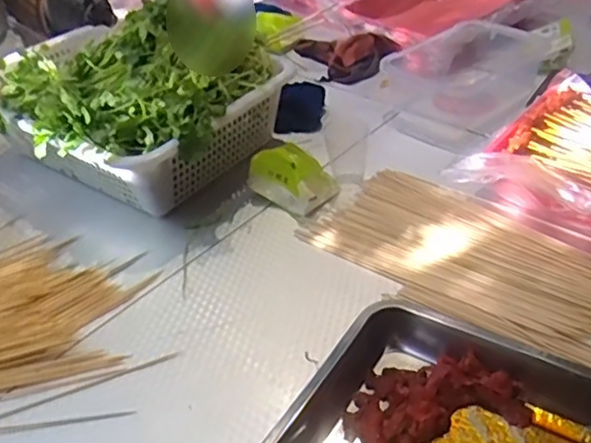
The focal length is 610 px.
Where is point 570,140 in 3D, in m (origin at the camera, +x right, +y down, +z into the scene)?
(0.362, -0.106, 0.774)

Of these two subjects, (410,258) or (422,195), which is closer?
(410,258)

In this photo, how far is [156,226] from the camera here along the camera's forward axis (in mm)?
827

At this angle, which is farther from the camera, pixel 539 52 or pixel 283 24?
pixel 283 24

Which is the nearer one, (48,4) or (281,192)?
(281,192)

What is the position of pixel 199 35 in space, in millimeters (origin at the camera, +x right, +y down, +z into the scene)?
(-130, -257, 870)

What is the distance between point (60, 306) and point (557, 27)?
36.30 inches

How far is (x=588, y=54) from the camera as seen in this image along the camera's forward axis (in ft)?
3.819

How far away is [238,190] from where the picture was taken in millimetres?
870

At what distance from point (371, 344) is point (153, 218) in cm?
37.4

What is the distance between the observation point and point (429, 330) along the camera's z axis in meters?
0.595

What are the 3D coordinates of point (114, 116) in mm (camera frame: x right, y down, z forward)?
(-221, -129, 780)

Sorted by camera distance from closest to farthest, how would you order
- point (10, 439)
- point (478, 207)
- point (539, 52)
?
1. point (10, 439)
2. point (478, 207)
3. point (539, 52)

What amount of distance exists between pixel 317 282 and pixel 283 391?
0.538 feet

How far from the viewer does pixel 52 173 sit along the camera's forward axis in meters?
0.927

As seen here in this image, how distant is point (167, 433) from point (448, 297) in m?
0.324

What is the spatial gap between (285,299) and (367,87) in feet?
1.698

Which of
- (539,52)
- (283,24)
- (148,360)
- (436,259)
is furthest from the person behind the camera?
(283,24)

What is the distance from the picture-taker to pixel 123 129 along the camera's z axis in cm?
76.5

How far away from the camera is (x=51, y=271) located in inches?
30.05

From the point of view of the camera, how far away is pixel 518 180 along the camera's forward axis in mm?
722

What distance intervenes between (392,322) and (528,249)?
213 mm

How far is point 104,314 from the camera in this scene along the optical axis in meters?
0.700
